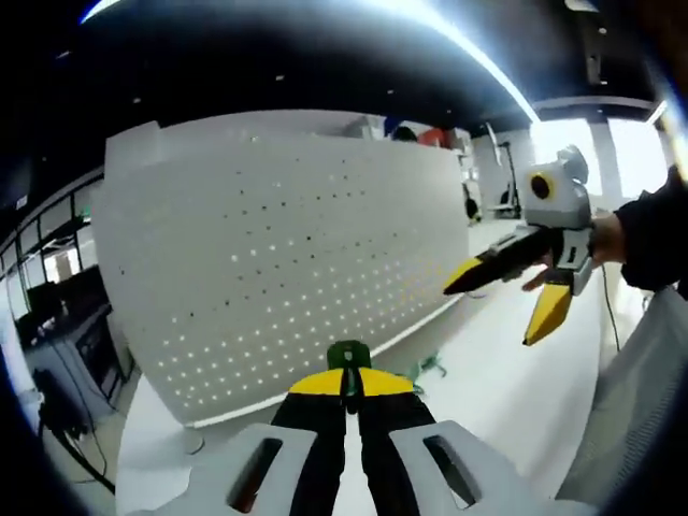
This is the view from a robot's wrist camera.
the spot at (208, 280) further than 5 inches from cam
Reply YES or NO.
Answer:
YES
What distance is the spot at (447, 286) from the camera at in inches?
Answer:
The depth is 8 inches.
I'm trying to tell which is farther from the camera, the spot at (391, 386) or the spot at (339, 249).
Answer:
My answer is the spot at (339, 249).
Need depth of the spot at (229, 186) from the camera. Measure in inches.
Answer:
9 inches from the camera.
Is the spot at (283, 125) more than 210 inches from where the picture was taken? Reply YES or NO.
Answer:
NO
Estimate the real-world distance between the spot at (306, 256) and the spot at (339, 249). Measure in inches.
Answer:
That's roughly 2 inches.
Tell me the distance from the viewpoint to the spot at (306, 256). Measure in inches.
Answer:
Somewhere near 12 inches.
